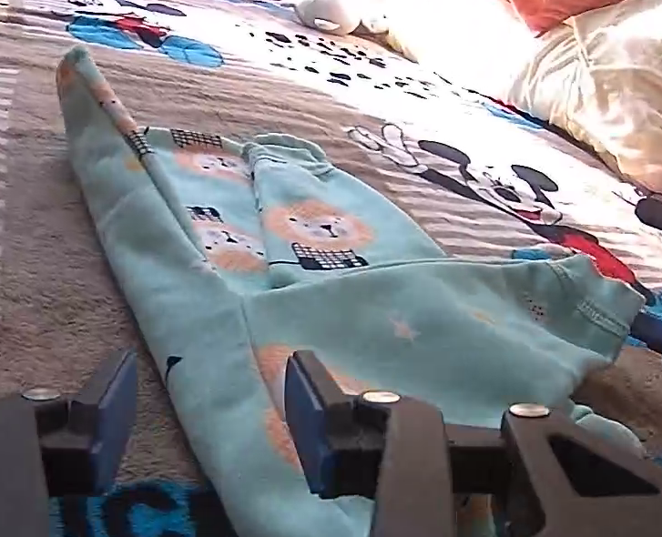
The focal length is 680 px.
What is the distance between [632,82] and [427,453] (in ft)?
3.003

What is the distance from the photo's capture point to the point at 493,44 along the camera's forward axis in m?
1.025

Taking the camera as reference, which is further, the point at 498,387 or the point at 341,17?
the point at 341,17

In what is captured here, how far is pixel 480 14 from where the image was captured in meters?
1.065

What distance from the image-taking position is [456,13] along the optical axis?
110.8cm

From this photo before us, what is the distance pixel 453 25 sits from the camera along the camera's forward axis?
110.2 cm

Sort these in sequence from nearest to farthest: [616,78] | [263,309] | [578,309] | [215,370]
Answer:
1. [215,370]
2. [263,309]
3. [578,309]
4. [616,78]

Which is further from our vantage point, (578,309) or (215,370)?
(578,309)

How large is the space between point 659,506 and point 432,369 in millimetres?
211

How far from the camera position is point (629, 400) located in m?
0.380

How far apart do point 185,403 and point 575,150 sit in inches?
32.70

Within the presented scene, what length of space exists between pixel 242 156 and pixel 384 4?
2.967ft

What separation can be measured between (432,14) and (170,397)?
1.052 meters

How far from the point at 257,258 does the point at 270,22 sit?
0.817 meters

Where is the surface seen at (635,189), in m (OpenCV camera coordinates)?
(0.417, -0.097, 0.854)

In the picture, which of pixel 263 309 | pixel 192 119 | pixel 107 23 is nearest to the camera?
pixel 263 309

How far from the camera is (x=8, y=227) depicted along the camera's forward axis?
0.312 metres

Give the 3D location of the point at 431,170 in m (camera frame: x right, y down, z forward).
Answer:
(0.094, -0.089, 0.624)

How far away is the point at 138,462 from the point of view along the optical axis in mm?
225

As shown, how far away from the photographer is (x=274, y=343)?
27.0 cm

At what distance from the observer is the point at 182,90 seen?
586mm

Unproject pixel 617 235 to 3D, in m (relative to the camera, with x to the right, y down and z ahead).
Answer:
(0.300, -0.029, 0.663)

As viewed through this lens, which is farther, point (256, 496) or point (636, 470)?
point (256, 496)
